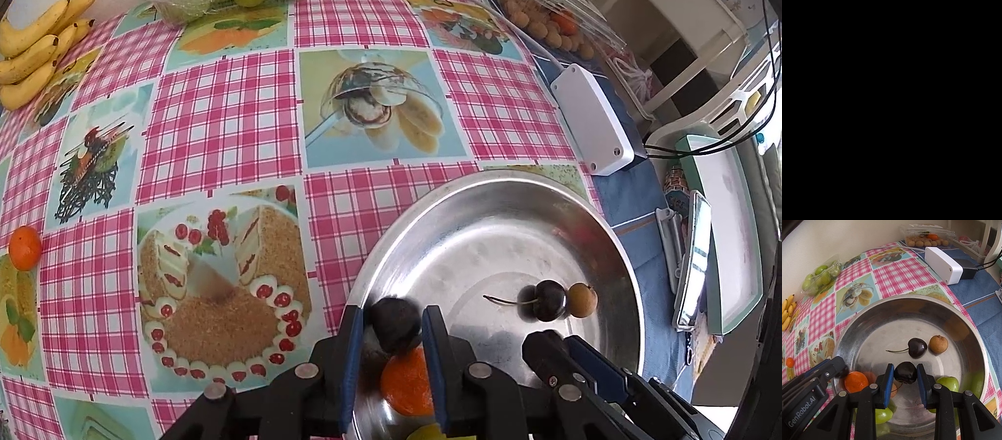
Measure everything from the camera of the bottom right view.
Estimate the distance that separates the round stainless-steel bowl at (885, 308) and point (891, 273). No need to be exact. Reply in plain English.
roughly 0.13 metres

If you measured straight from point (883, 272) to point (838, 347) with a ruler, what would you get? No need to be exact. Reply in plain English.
roughly 0.20 metres

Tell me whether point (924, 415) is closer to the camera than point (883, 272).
Yes

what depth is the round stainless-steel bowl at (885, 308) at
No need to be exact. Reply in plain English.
About 0.16 metres.

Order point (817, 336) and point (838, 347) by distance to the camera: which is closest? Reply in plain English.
Point (838, 347) is in front.

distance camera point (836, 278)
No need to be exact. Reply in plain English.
0.30 metres.

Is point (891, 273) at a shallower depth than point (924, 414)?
No

